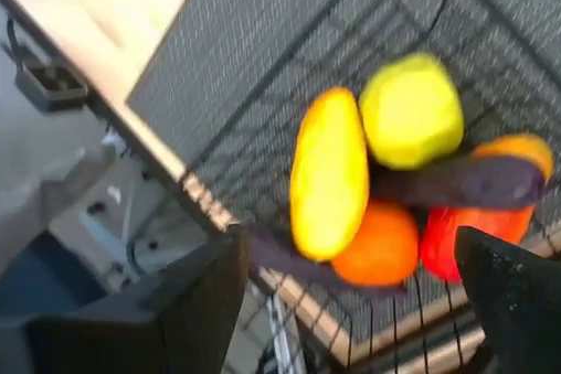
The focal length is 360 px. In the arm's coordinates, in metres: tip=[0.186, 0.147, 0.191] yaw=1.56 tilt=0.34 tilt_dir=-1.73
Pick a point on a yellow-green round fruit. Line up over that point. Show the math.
Yellow-green round fruit: at (411, 109)
Spot straight below the gripper: (409, 145)
Error right in the picture ≈ 0.000 m
Error up in the picture ≈ 0.023 m
Picture right, in the arm's axes = (cos(yaw), sin(yaw)) = (cos(1.56), sin(1.56)) = (0.011, 1.000)
Picture up, in the arm's axes = (-sin(yaw), cos(yaw)) = (-1.000, 0.011)
Move = error right × picture right + error up × picture up = 0.000 × (0.011, 1.000) + 0.023 × (-1.000, 0.011) = (-0.023, 0.000) m
Goal = tip + move = (0.186, 0.147) + (-0.023, 0.000) = (0.163, 0.147) m
Length of the move = √((-0.023)² + 0.000²) = 0.023 m
Lined up already (within 0.02 m)? 0.023 ≥ 0.02, so no
